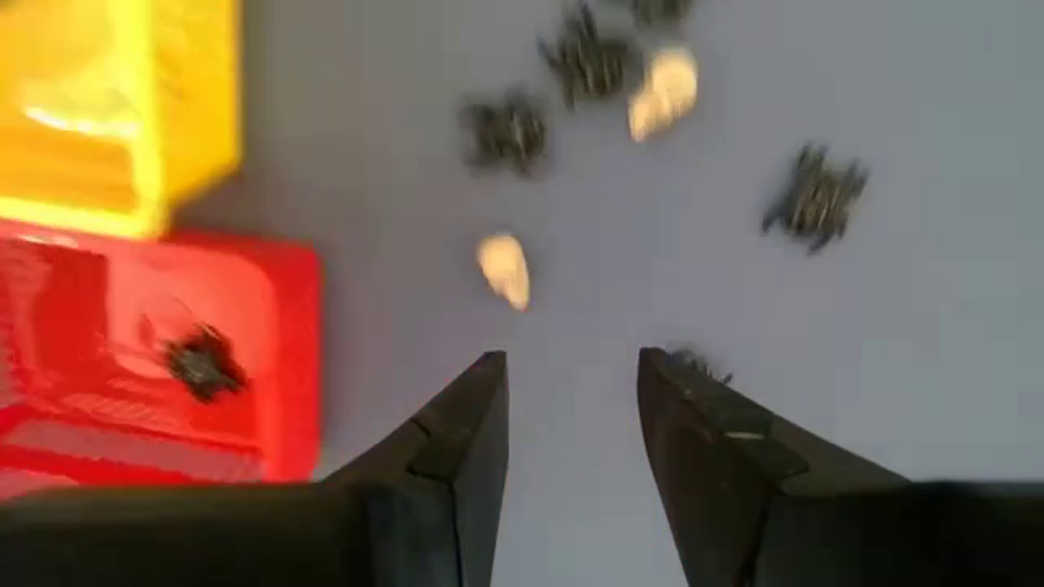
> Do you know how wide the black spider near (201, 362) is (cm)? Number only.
2.3
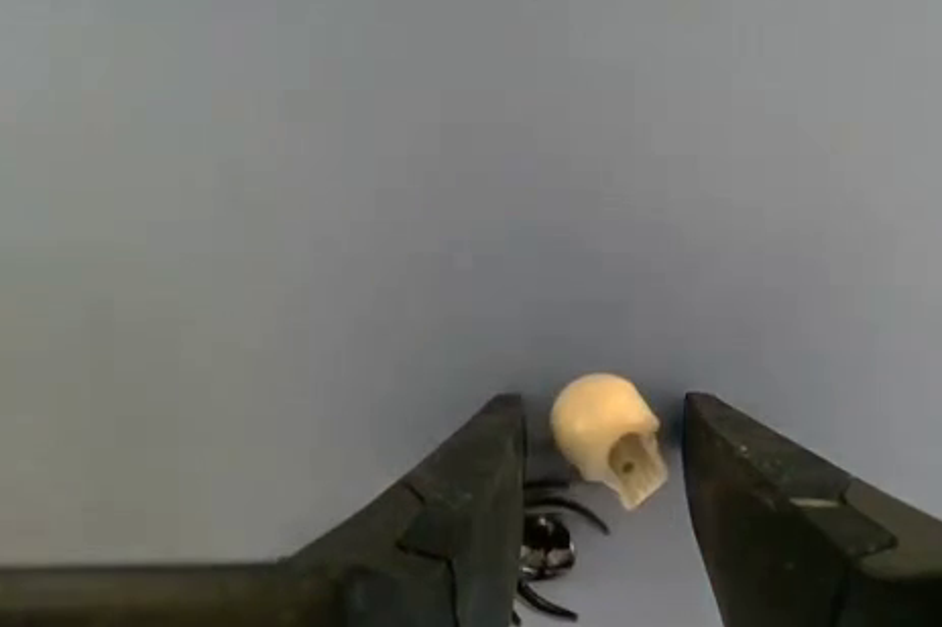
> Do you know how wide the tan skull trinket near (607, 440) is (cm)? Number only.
2.1
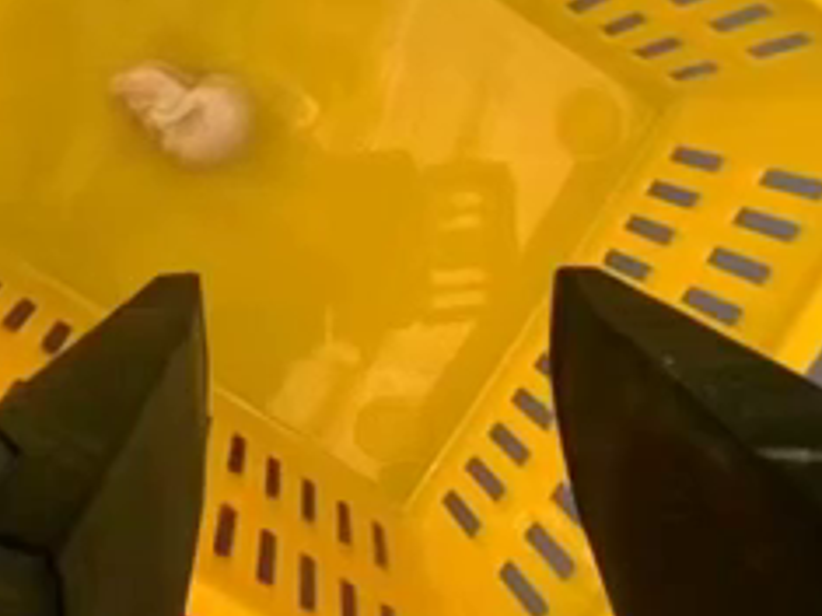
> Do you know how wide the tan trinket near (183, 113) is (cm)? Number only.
1.5
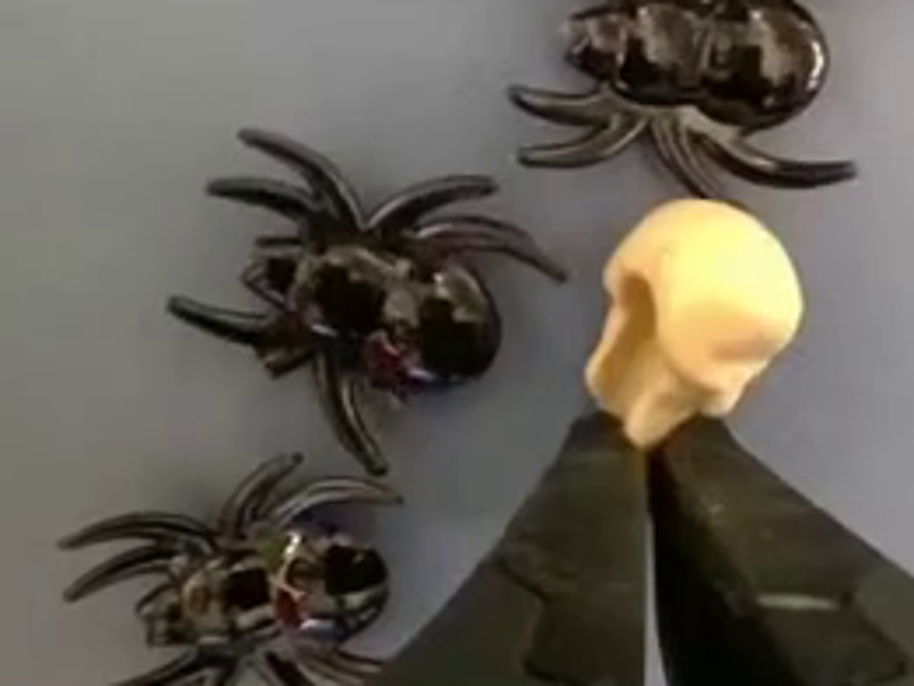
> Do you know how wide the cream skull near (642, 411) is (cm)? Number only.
2.3
